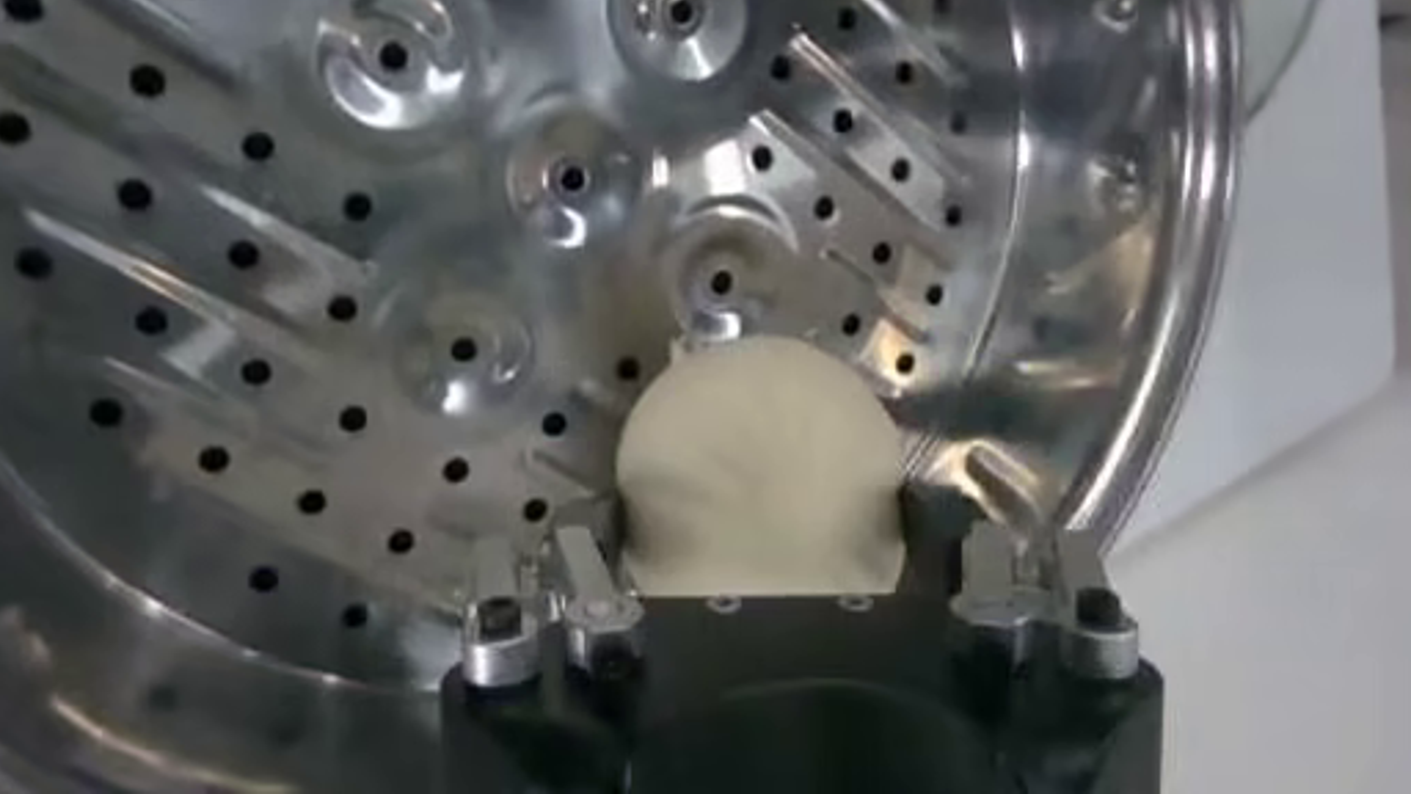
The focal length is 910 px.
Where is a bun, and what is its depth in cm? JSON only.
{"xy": [756, 464], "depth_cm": 22.5}
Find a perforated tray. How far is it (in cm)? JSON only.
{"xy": [389, 194], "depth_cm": 21.6}
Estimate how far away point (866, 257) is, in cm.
26.4
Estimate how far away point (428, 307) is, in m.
0.225
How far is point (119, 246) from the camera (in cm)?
19.8
